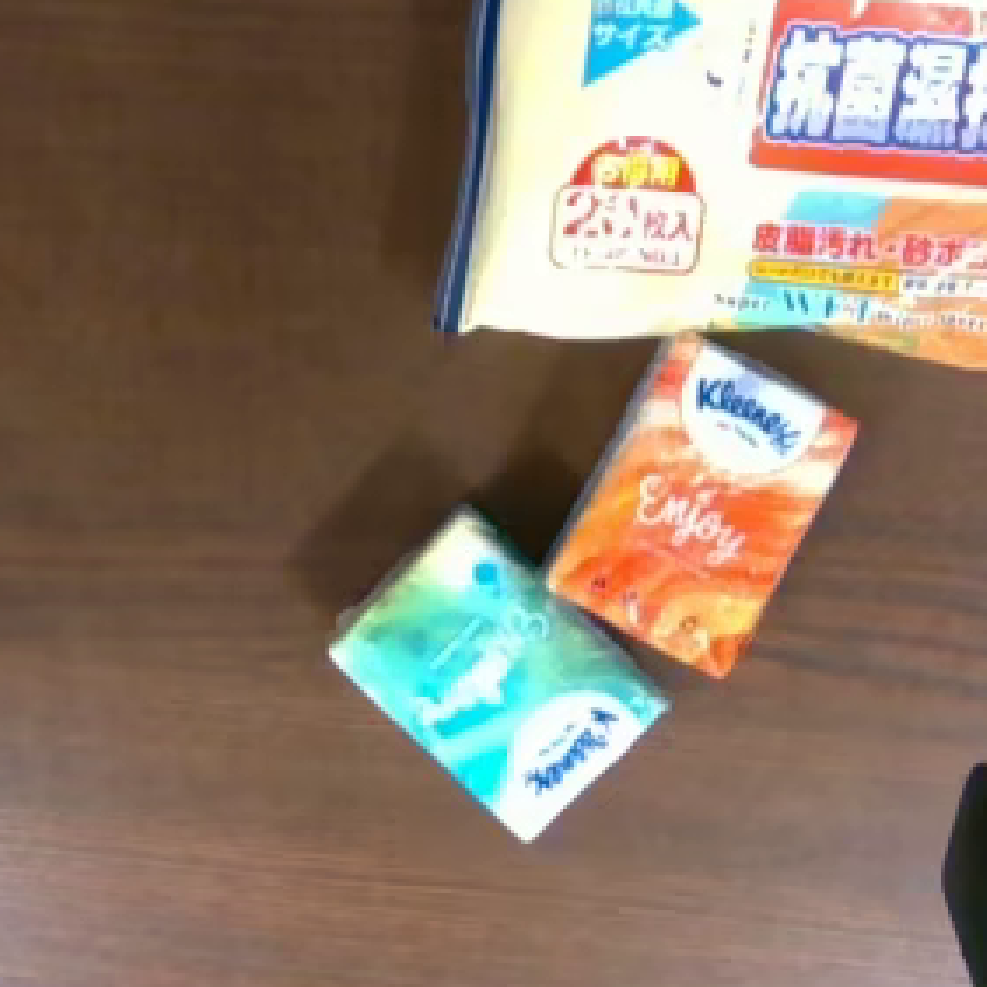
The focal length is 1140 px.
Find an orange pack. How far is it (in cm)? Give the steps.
Position in the image: (726, 453)
Opposite edges: (631, 635), (769, 371)
Size in the image = √((769 - 631)² + (635 - 371)²) = 298 px
Real size ≈ 7.7 cm
Depth = focal length × real size / size in the image = 1140 × 7.7 / 298 = 29.5 cm
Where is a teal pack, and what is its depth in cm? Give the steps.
Position in the image: (523, 698)
Opposite edges: (390, 574), (601, 774)
Size in the image = √((601 - 390)² + (774 - 574)²) = 291 px
Real size ≈ 7.5 cm
Depth = focal length × real size / size in the image = 1140 × 7.5 / 291 = 29.4 cm
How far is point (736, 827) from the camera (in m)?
0.316
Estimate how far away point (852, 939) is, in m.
0.313
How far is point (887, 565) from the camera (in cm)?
31.1
